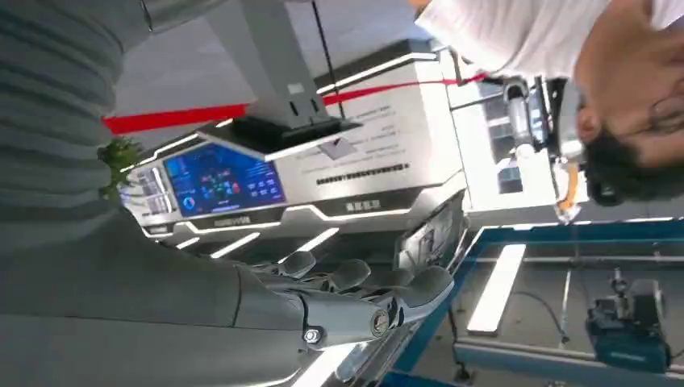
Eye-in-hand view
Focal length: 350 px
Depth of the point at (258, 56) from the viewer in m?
1.02
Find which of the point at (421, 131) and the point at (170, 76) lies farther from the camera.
point at (421, 131)
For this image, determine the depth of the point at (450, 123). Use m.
5.51
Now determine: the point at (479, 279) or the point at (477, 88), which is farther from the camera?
point at (477, 88)
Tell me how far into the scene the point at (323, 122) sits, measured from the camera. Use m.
1.15
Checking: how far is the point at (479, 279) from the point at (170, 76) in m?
3.48
